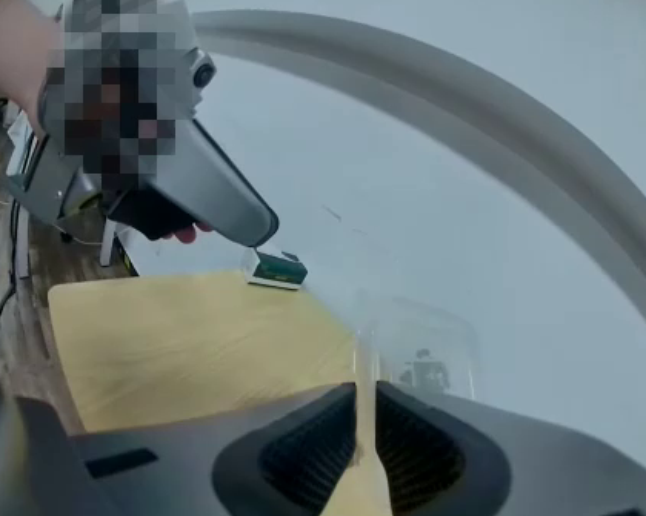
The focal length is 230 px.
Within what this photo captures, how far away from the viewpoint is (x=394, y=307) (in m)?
0.620

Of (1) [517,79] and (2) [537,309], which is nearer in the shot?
(1) [517,79]

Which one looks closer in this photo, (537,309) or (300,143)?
(537,309)

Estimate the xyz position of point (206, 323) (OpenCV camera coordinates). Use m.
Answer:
(-0.218, 0.117, 0.412)

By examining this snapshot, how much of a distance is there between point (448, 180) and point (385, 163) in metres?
0.183

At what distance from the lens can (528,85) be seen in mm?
315

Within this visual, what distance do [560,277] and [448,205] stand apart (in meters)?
0.375

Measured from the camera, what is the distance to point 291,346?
0.478 m

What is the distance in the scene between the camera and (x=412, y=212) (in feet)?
1.949

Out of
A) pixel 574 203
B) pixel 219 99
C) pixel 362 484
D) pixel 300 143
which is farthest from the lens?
pixel 219 99

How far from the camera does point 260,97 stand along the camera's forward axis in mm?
818

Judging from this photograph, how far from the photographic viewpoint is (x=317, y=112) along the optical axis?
2.332 feet

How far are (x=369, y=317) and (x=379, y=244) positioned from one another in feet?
0.699

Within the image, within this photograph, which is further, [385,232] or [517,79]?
[385,232]

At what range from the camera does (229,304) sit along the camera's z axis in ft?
1.608

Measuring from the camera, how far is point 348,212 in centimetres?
67.4

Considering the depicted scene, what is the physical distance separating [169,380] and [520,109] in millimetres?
855

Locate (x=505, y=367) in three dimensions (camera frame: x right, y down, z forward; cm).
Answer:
(50.2, 31.2, 48.5)

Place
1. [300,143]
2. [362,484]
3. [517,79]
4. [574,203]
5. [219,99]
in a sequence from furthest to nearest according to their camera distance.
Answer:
1. [219,99]
2. [300,143]
3. [574,203]
4. [517,79]
5. [362,484]

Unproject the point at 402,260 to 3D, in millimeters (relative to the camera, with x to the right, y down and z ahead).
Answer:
(216, 5, 610)

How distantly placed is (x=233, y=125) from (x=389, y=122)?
63.5 cm

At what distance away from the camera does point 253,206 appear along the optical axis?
12.6 cm

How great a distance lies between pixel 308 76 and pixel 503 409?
1280 mm
